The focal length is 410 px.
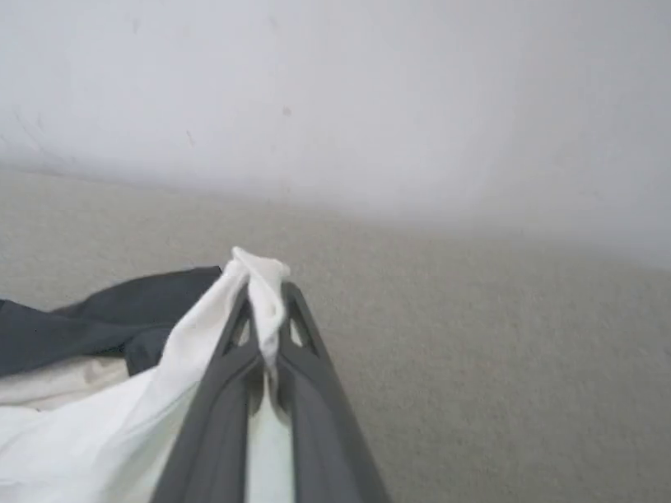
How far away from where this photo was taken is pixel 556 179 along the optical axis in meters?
0.426

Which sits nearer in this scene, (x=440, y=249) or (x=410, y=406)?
(x=410, y=406)

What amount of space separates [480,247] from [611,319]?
0.104m

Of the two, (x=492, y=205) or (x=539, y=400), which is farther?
(x=492, y=205)

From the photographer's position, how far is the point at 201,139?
0.458m

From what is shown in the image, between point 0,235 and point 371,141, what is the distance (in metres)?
0.370

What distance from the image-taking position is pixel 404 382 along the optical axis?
272mm

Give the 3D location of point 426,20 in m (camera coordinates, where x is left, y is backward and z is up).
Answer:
(-0.070, -0.326, 0.182)

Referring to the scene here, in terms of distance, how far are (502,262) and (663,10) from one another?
8.12 inches

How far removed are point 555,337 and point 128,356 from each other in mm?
292

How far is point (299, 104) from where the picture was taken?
404mm

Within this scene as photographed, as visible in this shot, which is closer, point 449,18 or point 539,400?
point 539,400

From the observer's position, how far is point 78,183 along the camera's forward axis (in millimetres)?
398

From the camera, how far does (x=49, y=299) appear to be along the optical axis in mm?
285

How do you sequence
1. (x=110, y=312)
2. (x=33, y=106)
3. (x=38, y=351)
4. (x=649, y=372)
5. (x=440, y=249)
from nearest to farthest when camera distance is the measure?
(x=38, y=351), (x=110, y=312), (x=649, y=372), (x=440, y=249), (x=33, y=106)

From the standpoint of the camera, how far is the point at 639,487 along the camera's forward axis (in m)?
0.249

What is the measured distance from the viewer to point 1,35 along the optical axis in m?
0.386

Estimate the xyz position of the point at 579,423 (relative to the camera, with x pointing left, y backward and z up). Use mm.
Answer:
(-146, -269, -105)

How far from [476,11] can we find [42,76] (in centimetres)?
46.0

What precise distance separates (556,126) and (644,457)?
0.261 metres

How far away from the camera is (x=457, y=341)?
29.8 centimetres

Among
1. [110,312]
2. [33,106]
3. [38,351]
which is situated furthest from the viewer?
[33,106]

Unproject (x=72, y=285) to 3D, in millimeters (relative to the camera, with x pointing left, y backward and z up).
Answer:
(209, -297, -28)
